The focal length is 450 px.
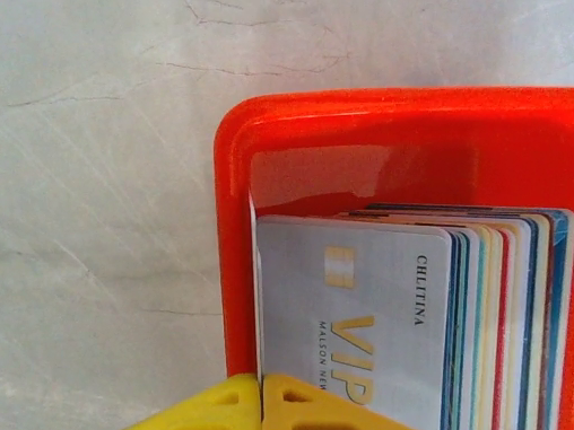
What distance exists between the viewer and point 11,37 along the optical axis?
0.390ft

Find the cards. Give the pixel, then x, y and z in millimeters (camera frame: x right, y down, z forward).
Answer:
(350,300), at (14, 20, 102)

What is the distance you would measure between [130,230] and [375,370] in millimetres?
81

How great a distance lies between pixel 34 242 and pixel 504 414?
13.4 cm

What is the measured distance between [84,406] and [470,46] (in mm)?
169

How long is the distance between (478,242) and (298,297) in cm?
4.1

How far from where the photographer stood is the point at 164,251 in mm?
135

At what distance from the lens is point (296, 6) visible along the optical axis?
132 mm

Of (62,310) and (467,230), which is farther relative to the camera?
(62,310)

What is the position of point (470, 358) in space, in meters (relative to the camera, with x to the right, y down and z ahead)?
(0.040, 0.031, 0.098)

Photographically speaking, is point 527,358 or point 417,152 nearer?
point 527,358

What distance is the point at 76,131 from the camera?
12.6 cm

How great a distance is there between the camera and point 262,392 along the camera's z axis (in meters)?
0.08

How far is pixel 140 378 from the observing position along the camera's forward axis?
0.14 metres

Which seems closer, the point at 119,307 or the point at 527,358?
the point at 527,358

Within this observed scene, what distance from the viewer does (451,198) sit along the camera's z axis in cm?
14.1

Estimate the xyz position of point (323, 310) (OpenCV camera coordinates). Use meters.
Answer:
(0.008, 0.023, 0.104)

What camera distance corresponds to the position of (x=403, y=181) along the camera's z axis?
0.14m
